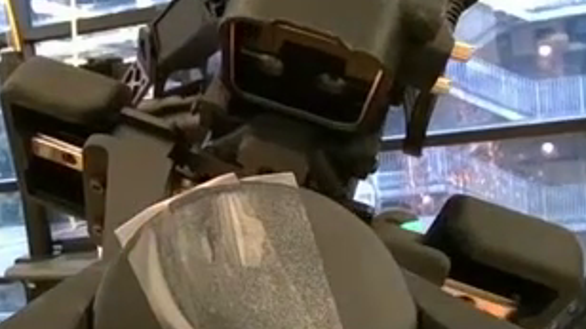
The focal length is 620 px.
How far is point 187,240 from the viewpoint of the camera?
0.088 metres

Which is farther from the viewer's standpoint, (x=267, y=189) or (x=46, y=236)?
(x=46, y=236)

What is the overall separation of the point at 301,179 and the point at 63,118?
79 mm

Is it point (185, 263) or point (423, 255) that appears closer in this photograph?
point (185, 263)

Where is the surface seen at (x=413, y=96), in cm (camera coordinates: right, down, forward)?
(3.6, -2.1, 19.9)

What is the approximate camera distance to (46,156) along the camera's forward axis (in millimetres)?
213

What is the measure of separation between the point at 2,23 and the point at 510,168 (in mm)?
2963

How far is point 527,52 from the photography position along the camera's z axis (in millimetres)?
3389

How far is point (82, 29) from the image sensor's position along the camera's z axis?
134.92 inches

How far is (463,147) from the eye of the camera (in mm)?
3461

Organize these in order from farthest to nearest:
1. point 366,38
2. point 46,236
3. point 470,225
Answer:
point 46,236 → point 470,225 → point 366,38

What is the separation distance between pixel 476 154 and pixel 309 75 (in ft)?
11.195

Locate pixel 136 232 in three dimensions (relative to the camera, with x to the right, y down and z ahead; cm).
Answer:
(-2.4, 1.0, 9.0)

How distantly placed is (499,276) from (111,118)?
0.434ft

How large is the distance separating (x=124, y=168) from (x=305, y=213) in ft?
0.349

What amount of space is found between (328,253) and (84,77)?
0.134 m

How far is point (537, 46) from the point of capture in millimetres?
3383

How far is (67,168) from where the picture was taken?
0.222 m

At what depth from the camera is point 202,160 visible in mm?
203

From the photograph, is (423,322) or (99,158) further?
(99,158)

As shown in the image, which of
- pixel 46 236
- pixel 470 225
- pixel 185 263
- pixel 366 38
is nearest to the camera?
pixel 185 263

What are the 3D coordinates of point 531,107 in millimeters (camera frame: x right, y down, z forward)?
(1200, -289, 3426)

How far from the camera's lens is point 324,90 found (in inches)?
7.44
